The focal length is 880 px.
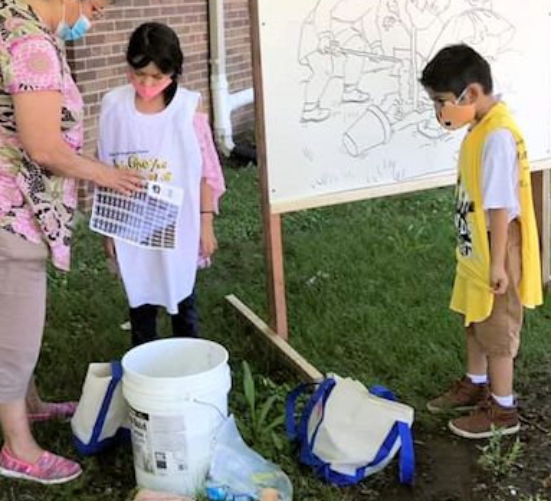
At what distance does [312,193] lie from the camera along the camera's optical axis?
153 inches

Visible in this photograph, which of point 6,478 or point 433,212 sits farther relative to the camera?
point 433,212

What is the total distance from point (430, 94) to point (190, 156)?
2.99ft

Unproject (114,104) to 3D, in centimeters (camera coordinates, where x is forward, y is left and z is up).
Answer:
(326, 60, 55)

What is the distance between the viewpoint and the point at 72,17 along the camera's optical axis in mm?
2798

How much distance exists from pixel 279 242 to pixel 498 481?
54.0 inches

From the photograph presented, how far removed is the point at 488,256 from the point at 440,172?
3.73ft

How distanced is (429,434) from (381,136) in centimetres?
139

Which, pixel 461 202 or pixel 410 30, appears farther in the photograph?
pixel 410 30

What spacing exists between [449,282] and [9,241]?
279cm

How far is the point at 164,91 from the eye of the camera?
325 centimetres

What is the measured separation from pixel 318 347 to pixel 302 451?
3.22ft

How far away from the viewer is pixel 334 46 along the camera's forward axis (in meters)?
3.84

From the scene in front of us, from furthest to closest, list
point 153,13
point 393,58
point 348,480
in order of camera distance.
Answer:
point 153,13, point 393,58, point 348,480

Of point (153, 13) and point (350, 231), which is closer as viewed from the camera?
point (350, 231)

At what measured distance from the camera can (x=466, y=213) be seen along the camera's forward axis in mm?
3309

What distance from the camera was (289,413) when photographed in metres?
3.28

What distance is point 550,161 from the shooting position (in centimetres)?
453

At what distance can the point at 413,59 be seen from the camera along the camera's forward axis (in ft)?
13.4

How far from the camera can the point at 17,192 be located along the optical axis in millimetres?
2767

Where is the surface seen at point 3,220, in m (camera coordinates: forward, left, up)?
(2.75, 0.86, 0.09)

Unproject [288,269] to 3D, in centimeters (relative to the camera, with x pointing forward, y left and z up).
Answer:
(518, -8, -11)

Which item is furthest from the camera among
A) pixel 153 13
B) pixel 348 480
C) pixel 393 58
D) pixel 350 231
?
pixel 153 13
